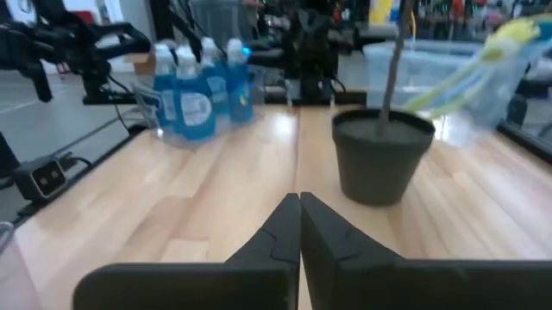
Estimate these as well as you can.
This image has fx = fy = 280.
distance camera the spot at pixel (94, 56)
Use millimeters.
734

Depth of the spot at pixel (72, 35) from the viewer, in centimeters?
68.0

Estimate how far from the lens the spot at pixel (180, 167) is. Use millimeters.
460

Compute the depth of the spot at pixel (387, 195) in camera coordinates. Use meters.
0.341

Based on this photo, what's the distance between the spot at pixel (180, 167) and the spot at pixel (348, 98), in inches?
18.0

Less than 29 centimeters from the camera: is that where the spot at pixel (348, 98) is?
No

